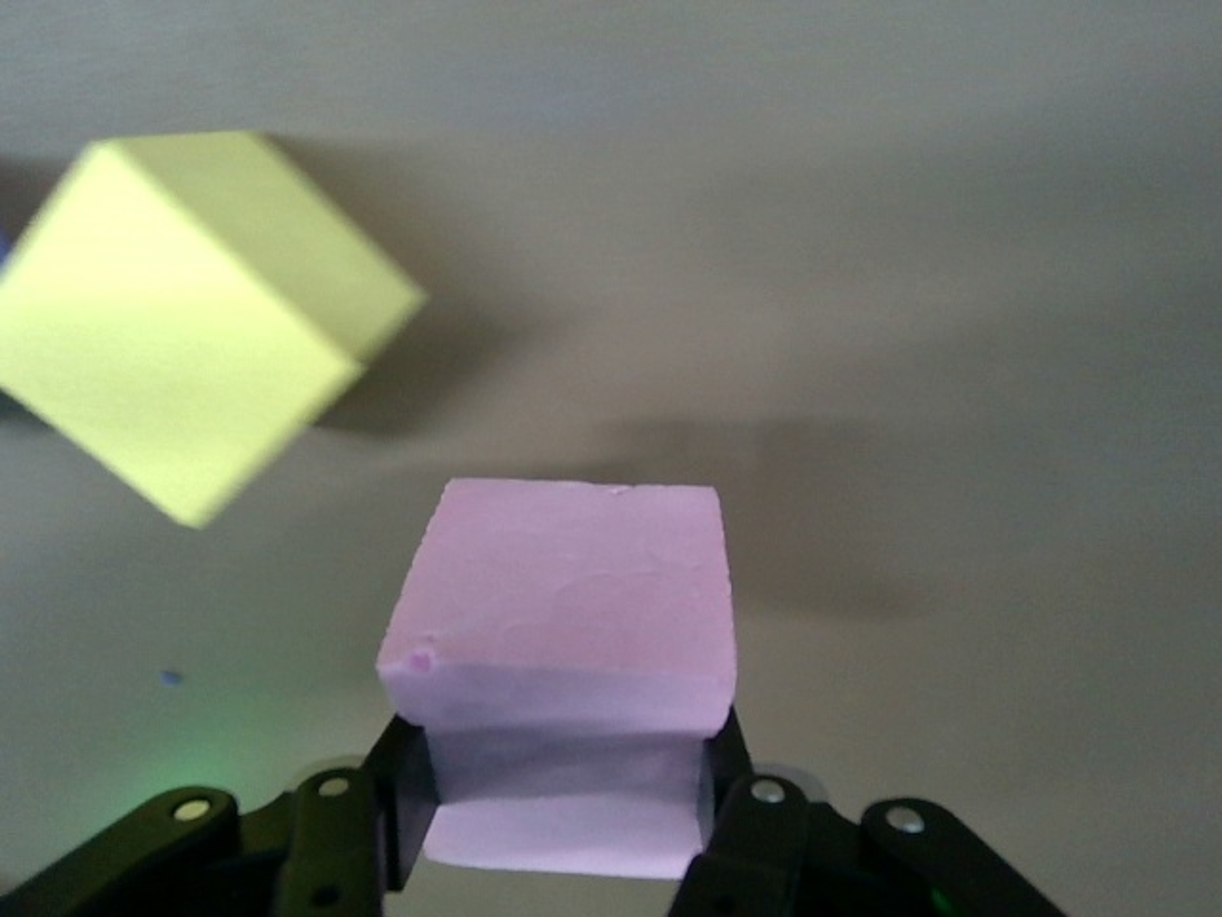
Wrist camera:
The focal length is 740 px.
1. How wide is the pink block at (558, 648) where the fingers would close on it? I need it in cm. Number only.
6.0
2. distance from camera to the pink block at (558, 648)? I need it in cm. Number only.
12.8
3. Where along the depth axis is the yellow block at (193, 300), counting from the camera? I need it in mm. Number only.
147
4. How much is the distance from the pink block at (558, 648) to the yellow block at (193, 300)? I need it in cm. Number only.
10.0
